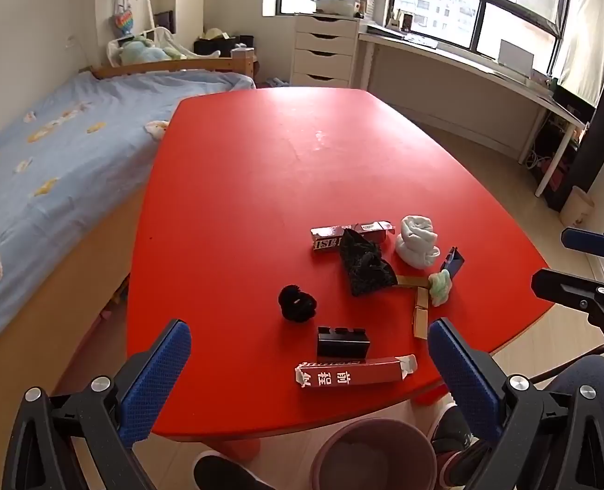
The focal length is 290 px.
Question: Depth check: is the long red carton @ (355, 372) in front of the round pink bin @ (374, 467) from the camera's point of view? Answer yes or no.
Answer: yes

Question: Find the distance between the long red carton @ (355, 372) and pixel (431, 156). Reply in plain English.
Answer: 42.5 cm or so.

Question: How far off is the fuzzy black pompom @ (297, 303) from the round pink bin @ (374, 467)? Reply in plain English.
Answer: ~52.7 cm

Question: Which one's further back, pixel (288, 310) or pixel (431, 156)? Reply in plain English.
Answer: Pixel (431, 156), it's more distant.

